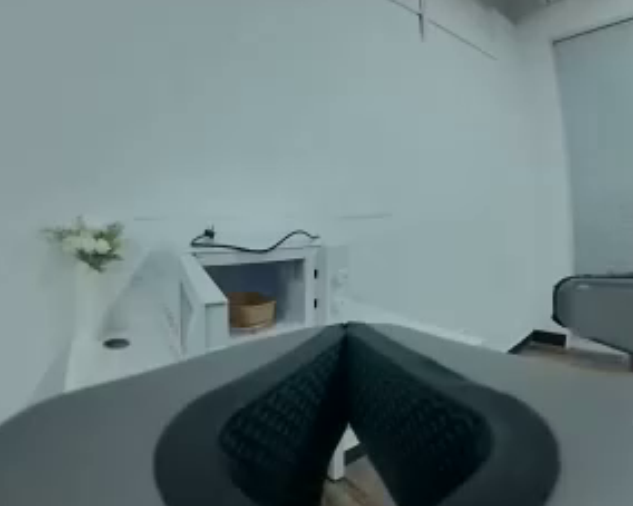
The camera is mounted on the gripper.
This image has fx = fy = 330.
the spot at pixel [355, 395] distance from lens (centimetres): 11
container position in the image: [248, 310]
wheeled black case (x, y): Not in frame
